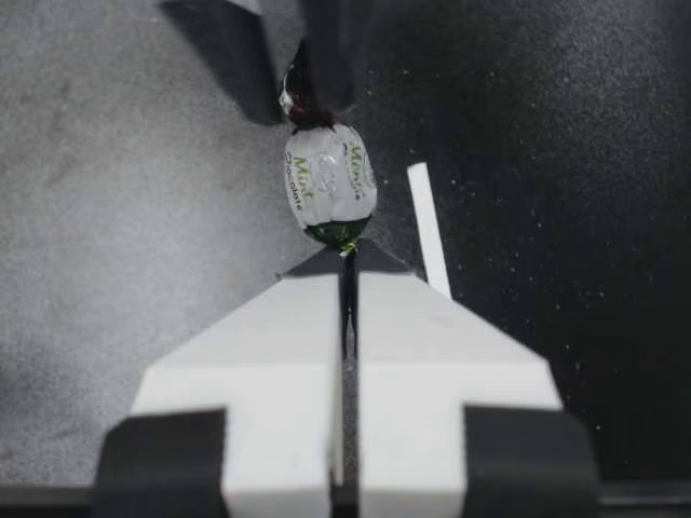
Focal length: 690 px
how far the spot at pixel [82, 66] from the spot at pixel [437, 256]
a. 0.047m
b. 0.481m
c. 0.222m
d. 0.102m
c. 0.222m
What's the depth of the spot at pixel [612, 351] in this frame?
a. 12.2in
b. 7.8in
a. 12.2in
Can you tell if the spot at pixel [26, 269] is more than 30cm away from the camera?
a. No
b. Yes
b. Yes
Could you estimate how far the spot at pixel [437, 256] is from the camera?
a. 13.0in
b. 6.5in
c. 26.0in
a. 13.0in
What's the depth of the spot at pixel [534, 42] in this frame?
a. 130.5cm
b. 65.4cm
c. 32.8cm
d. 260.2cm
c. 32.8cm
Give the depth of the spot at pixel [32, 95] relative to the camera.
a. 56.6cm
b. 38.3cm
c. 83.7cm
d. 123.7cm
b. 38.3cm
